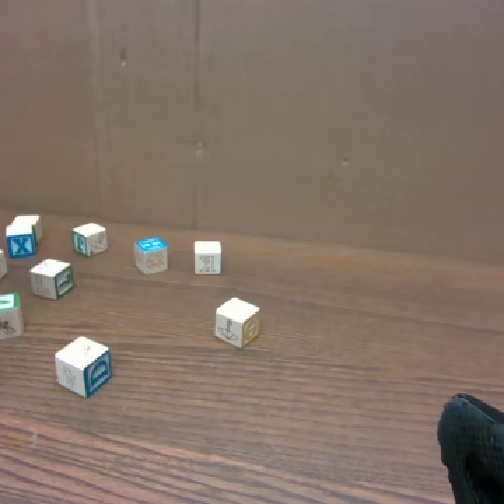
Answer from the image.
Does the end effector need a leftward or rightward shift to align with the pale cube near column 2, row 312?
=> left
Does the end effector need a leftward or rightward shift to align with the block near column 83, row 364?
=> left
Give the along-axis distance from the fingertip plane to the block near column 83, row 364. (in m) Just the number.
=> 0.201
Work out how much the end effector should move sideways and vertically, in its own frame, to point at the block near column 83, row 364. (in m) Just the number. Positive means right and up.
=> [-0.107, -0.148]
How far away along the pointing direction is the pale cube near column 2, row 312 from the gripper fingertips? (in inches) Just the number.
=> 10.6
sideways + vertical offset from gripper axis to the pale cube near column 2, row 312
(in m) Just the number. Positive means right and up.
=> [-0.199, -0.146]
